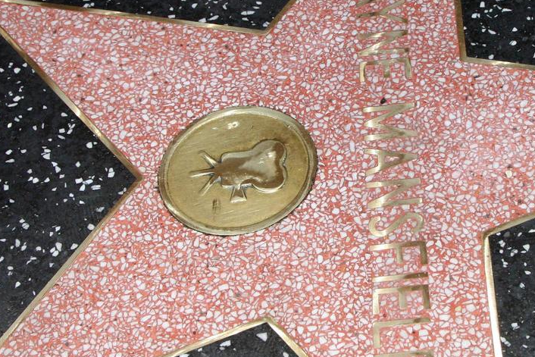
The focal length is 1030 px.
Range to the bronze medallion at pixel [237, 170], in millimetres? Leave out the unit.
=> 976
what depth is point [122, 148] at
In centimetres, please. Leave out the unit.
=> 100.5
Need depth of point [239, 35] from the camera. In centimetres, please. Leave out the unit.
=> 105.0
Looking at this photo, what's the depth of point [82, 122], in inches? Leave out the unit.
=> 40.9
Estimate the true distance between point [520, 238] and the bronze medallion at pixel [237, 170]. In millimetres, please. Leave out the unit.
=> 272
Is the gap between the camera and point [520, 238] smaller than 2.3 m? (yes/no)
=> yes
